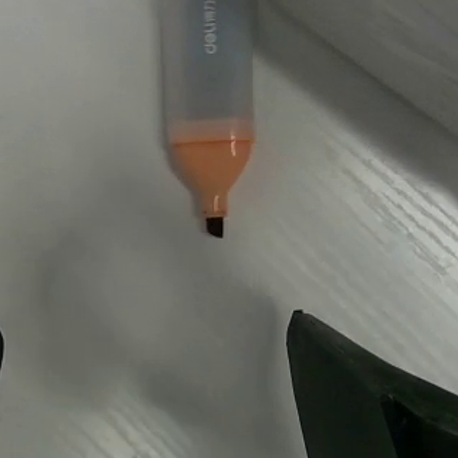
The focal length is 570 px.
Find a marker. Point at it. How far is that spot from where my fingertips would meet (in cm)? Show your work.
Where the fingertips would meet: pixel (143, 328), depth ≈ 14.9 cm
Marker: pixel (207, 22), depth ≈ 15.3 cm
Ahead = object depth - fingertip depth = 15.3 - 14.9 = 0.4 cm
Right of the fingertips ≈ 1.7 cm
Down from the fingertips ≈ -8.1 cm
Total distance = √(ahead² + right² + down²) = √(0.4² + 1.7² + (-8.1)²) = 8.3 cm
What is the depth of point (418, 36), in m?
0.112
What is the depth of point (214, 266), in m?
0.163
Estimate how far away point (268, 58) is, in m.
0.156
